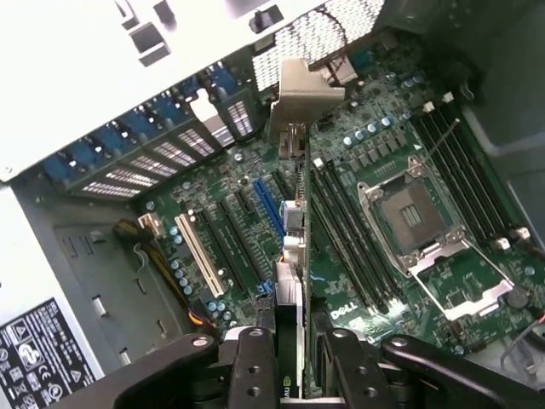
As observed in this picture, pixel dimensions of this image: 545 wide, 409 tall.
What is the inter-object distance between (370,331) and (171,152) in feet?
0.80

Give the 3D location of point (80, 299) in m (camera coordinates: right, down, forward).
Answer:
(-0.115, 0.055, 0.199)

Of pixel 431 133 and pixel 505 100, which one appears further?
pixel 431 133

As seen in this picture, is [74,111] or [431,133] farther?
[431,133]

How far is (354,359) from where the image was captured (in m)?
0.09

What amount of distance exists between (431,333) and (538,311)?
0.10 meters

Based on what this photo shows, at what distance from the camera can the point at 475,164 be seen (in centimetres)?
31.6

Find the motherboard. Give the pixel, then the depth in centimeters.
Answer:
(366,158), 31.8 centimeters

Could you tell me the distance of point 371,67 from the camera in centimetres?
32.8

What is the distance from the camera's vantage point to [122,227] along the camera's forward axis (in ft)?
0.87

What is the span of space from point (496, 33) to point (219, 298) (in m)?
0.32

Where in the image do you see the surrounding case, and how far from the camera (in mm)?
[77,247], 222 mm

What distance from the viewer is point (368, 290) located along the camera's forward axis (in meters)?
0.32

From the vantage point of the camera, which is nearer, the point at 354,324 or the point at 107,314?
the point at 107,314

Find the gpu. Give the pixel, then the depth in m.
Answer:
(293,256), 0.153 m

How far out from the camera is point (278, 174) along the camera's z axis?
1.051ft

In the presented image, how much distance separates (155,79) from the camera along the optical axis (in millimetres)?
184

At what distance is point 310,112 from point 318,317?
79 millimetres

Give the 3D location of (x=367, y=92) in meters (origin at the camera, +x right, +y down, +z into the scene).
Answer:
(0.094, -0.114, 0.328)

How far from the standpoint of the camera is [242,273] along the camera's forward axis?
1.072 feet
